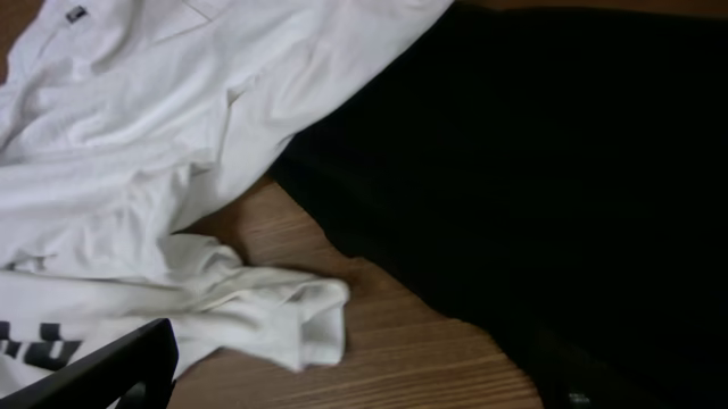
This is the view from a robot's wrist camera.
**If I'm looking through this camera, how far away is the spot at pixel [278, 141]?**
About 0.289 metres from the camera.

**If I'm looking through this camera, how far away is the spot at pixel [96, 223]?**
About 0.305 metres from the camera.

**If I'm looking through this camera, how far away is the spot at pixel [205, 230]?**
About 0.296 metres from the camera.

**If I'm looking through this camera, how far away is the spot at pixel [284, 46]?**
About 0.293 metres from the camera.

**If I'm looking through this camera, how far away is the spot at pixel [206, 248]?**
About 0.290 metres from the camera.

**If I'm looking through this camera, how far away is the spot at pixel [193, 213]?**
About 0.291 metres from the camera.

